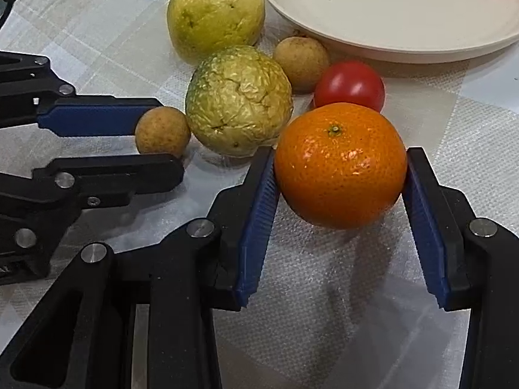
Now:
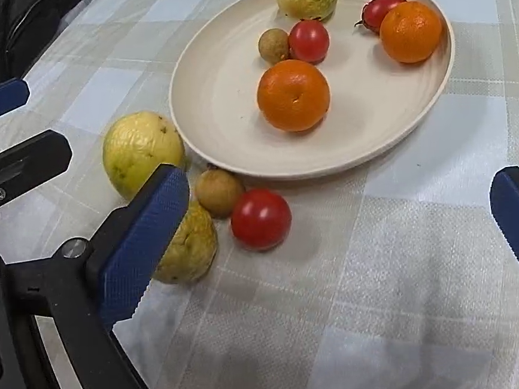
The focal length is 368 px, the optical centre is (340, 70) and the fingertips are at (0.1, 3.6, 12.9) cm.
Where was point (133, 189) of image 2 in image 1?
[201, 41]
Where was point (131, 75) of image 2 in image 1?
out of view
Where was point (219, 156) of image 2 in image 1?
[310, 22]
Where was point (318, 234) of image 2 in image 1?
[410, 123]
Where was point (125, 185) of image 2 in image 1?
[191, 35]
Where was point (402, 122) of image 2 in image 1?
[503, 33]
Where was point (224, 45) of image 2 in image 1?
out of view
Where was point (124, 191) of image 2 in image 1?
[186, 44]
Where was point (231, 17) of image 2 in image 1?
out of view
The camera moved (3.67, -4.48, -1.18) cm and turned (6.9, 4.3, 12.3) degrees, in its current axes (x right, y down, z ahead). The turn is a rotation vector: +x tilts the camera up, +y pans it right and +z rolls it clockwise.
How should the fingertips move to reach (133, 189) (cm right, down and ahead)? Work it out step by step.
Match in image 1: (201, 41)
Lens distortion: too large to triangulate
Depth ≈ 17.6 cm
Right of the camera ≈ -11.7 cm
Down from the camera ≈ 6.7 cm
Offset = (right, down, depth) − fingertips = (-11.7, 6.7, 17.6) − (0.1, 3.6, 12.9) = (-11.8, 3.1, 4.7) cm
If I closed now, would that point be between the fingertips? no
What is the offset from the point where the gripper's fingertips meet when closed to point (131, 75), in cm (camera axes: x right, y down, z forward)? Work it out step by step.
Match in image 1: out of view, so can't triangulate
Depth ≈ 30.8 cm
Right of the camera ≈ -19.8 cm
Down from the camera ≈ 0.5 cm
Offset = (right, down, depth) − fingertips = (-19.8, 0.5, 30.8) − (0.1, 3.6, 12.9) = (-19.9, -3.1, 17.9) cm
If I closed now, would that point be between the fingertips? no
